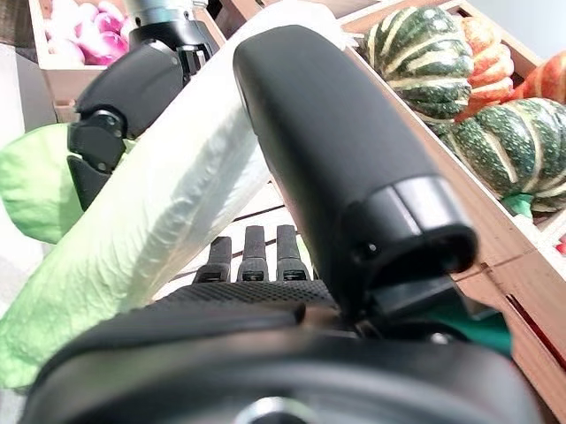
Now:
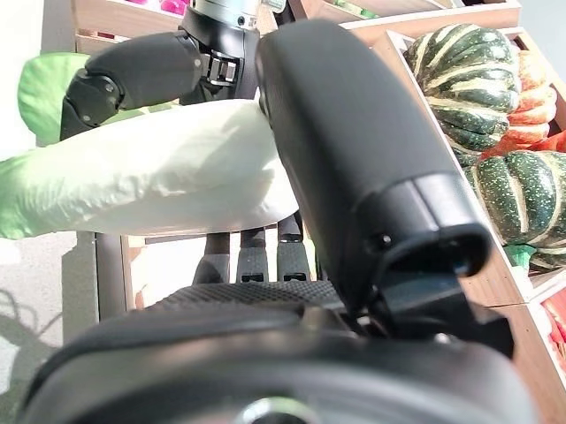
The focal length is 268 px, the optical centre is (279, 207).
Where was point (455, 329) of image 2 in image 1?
on the gripper
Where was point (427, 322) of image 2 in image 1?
on the gripper
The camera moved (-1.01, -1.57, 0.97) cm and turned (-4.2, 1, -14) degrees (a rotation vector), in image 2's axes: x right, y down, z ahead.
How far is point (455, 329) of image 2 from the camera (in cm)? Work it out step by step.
Match in image 1: it moves with the camera, so can't triangulate
Depth ≈ 5.5 cm
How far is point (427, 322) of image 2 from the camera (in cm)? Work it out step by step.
Match in image 1: it moves with the camera, so can't triangulate
Depth ≈ 5.5 cm
